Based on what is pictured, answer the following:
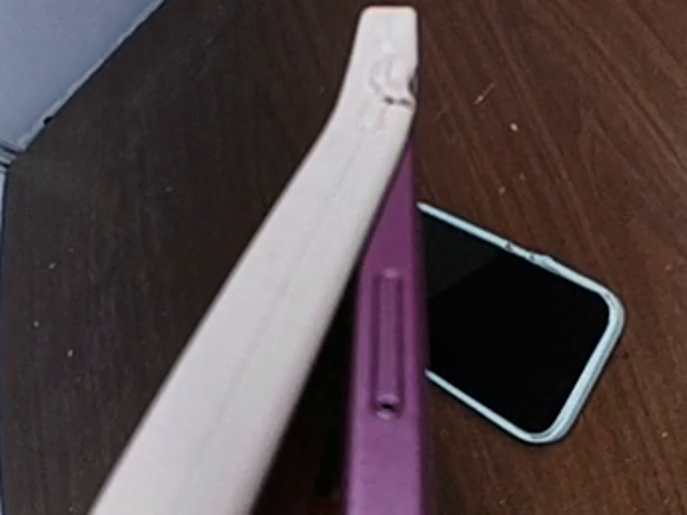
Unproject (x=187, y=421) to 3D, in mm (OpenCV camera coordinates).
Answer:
(-13, 13, 53)

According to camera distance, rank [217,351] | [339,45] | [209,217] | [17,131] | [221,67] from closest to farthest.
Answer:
[217,351] → [339,45] → [209,217] → [221,67] → [17,131]

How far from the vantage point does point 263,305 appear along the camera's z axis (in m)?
0.065

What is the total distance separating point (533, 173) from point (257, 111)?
0.235 metres

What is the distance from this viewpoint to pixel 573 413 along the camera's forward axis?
276 millimetres

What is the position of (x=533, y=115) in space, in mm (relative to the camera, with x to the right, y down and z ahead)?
(101, -76, 343)

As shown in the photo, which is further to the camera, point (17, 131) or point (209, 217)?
point (17, 131)

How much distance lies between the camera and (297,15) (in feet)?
1.638

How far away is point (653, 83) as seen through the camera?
30.4 cm

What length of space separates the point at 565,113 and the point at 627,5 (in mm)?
73

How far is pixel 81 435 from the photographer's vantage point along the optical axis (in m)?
0.516

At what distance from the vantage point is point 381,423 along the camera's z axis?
59 mm

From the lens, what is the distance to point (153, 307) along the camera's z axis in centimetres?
49.8

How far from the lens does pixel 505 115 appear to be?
0.354 metres

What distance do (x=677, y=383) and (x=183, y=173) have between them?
399mm

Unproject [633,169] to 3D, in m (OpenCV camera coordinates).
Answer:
(0.138, -0.042, 0.299)

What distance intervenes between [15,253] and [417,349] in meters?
0.741

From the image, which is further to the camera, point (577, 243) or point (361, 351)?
point (577, 243)

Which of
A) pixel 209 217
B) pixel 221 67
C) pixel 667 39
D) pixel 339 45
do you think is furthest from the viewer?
pixel 221 67

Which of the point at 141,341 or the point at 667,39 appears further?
the point at 141,341

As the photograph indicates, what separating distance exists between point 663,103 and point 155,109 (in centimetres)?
44.3

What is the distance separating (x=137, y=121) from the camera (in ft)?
1.986

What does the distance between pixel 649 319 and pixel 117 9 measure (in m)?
0.675
